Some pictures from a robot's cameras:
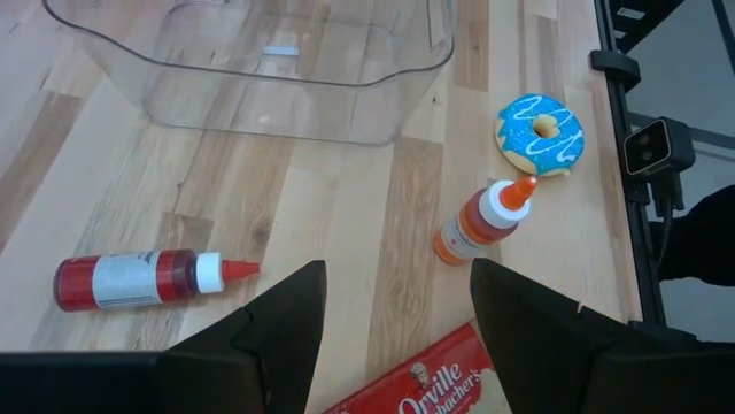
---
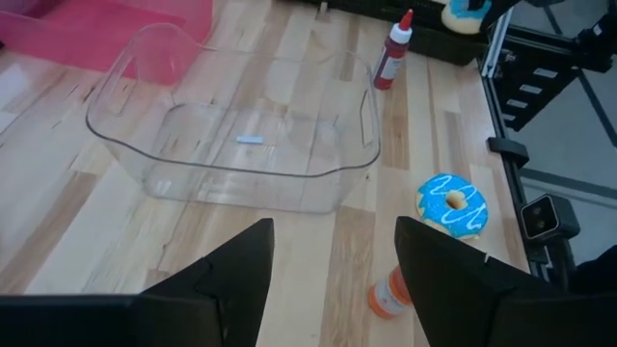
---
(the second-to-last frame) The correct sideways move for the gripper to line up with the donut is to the right.
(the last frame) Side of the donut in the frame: right.
